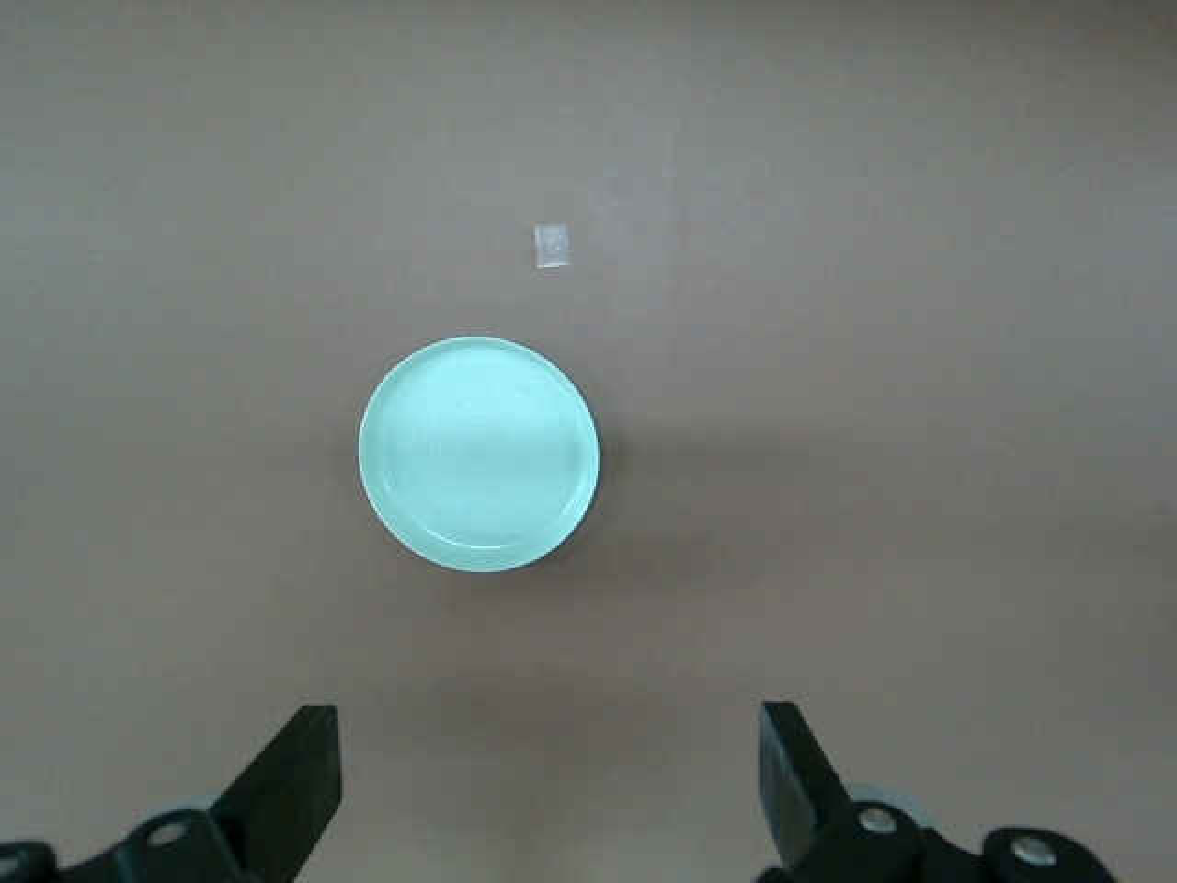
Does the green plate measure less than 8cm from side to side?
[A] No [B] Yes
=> A
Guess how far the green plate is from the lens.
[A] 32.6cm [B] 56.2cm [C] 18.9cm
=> B
